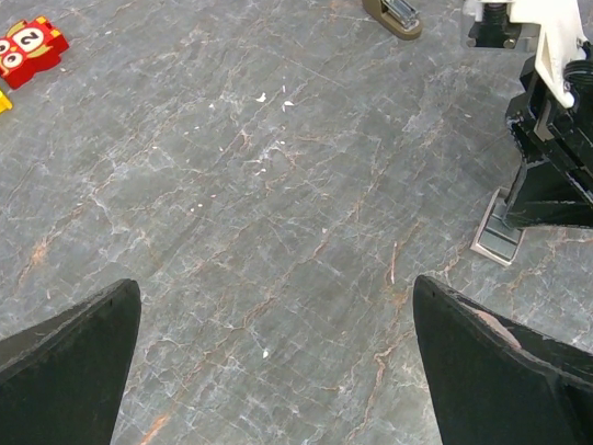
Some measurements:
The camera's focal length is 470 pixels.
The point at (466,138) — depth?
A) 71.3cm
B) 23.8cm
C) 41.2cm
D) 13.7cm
C)
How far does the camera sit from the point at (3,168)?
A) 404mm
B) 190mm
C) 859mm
A)
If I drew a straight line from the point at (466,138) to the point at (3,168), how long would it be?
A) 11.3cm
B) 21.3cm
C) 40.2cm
C)
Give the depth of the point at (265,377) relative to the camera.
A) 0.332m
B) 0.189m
A)
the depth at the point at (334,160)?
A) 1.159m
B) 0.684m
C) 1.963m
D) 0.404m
D)
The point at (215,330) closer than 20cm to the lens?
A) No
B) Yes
A)
